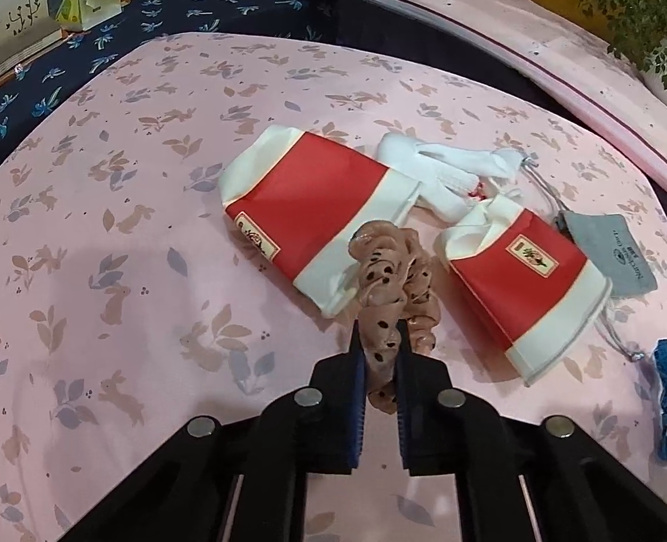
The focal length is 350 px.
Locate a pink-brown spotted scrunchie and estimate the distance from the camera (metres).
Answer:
(394,277), 0.116 metres

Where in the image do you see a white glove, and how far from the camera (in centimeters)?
(437, 166), 19.3 centimeters

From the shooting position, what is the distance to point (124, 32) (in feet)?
1.27

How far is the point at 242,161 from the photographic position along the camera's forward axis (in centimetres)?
15.4

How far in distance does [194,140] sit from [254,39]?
0.683 ft

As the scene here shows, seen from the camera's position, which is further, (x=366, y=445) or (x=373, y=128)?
(x=373, y=128)

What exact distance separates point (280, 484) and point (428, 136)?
25.5cm

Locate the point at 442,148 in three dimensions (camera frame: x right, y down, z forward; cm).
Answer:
(6.6, -7.5, 19.8)

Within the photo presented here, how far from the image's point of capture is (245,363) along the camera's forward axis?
15.0 centimetres

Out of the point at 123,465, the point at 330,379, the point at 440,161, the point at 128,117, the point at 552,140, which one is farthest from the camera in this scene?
the point at 552,140

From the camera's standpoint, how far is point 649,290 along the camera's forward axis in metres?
0.18

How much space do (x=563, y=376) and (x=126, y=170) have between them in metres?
0.30

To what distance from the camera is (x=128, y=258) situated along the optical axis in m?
0.17

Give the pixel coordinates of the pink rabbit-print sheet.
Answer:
(95, 267)

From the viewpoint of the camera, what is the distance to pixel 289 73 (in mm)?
286

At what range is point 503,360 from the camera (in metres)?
0.16

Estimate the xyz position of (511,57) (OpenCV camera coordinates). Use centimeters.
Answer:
(21.8, -26.6, 33.9)

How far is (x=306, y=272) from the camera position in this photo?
0.492 feet

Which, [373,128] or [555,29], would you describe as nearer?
[373,128]

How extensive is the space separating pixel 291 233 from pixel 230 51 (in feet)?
0.94

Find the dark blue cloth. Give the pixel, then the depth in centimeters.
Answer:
(180, 15), 43.0 centimeters
